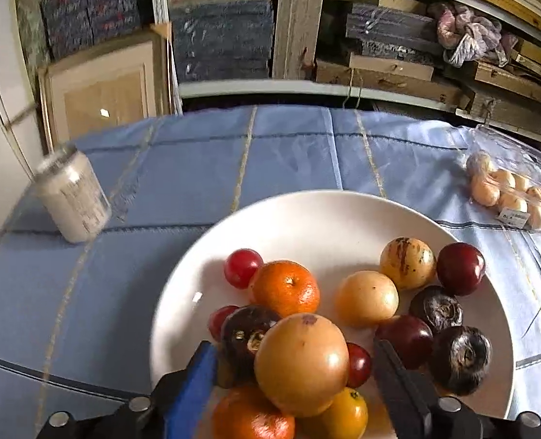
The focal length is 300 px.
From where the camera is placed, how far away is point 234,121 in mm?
422

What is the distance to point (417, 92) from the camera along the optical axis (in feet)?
3.440

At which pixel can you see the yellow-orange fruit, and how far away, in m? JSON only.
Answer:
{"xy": [302, 363], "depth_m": 0.095}

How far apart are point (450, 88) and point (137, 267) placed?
51.65 inches

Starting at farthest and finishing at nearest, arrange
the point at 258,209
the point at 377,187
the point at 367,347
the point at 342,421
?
the point at 377,187 > the point at 258,209 > the point at 367,347 > the point at 342,421

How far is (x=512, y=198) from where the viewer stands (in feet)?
0.901

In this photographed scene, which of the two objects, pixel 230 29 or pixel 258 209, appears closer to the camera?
pixel 258 209

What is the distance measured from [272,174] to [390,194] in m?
0.133

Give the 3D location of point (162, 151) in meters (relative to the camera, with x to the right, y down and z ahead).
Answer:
(-0.149, -0.098, 0.384)

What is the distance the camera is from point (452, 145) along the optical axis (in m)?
0.397

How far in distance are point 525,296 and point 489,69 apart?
1.060 meters

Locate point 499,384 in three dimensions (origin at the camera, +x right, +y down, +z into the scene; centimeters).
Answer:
(15.6, 10.5, 13.3)

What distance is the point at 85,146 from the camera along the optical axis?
1.366 ft

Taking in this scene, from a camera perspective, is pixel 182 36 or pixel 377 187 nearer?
pixel 377 187

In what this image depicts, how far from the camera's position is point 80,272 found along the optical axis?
248 millimetres

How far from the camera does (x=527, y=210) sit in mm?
271

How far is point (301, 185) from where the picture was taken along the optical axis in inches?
12.69

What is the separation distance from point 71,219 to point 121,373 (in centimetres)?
16.0
